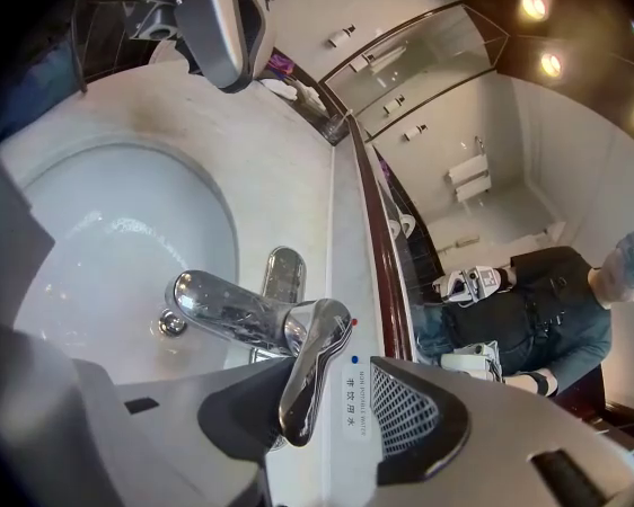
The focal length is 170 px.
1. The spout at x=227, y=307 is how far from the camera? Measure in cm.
10cm
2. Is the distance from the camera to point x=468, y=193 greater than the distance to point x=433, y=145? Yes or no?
yes
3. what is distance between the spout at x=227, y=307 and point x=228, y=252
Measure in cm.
13cm
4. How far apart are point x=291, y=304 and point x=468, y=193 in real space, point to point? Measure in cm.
186cm
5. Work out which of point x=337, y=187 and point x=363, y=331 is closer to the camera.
point x=363, y=331
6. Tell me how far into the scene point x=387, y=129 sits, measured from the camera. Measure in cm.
105cm
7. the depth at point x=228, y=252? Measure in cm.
21cm
